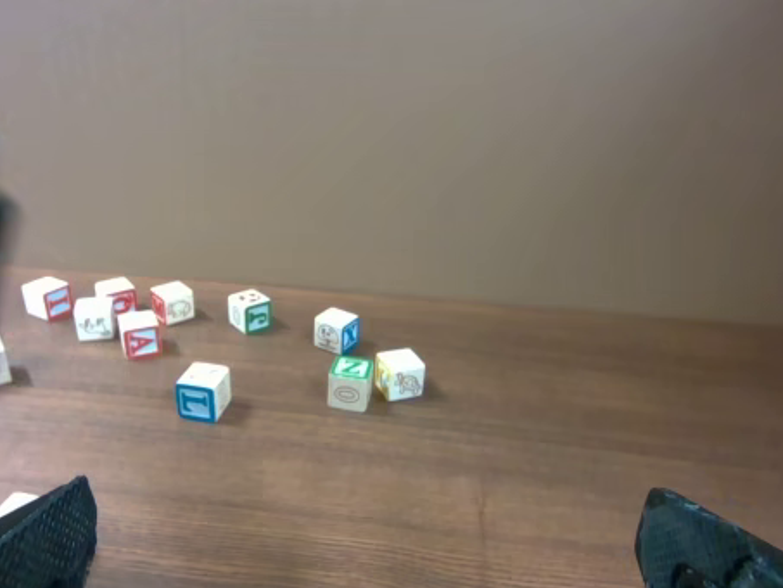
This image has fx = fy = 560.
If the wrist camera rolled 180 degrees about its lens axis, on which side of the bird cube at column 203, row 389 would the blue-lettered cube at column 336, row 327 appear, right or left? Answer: left
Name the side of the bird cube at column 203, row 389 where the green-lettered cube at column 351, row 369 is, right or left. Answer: right
